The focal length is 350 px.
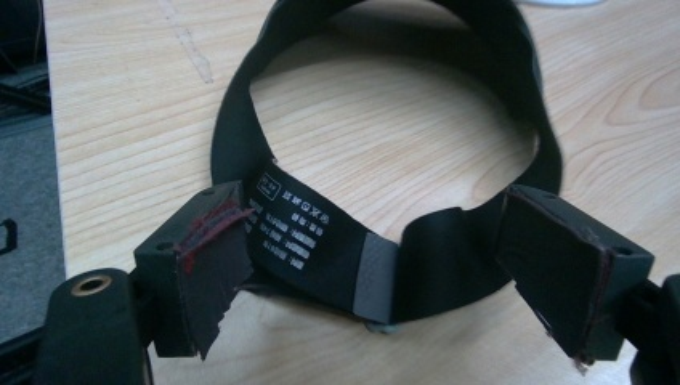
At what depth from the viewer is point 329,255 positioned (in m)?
0.117

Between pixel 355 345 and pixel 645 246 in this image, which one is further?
pixel 645 246

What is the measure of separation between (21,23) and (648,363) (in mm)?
1561

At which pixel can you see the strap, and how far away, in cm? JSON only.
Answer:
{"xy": [449, 259], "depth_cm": 10.1}

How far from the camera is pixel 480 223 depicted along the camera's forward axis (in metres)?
0.109

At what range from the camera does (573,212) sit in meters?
0.078

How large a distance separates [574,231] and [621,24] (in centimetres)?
26.9

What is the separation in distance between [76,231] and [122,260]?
0.027m

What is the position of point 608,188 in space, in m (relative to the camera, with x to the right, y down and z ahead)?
(0.120, -0.002, 0.154)

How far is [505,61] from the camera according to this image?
0.194m

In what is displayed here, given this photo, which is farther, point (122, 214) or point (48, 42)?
point (48, 42)

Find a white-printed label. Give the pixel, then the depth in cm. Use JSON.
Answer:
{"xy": [291, 230], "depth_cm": 10.6}

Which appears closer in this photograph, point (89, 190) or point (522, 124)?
point (89, 190)

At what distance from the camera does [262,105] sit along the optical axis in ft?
0.621

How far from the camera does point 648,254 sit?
0.206 feet

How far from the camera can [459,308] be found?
11.7cm

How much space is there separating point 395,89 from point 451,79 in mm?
36

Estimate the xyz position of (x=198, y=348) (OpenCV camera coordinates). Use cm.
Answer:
(-2.8, 3.1, 6.9)

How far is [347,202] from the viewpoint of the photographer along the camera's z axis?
0.148 m
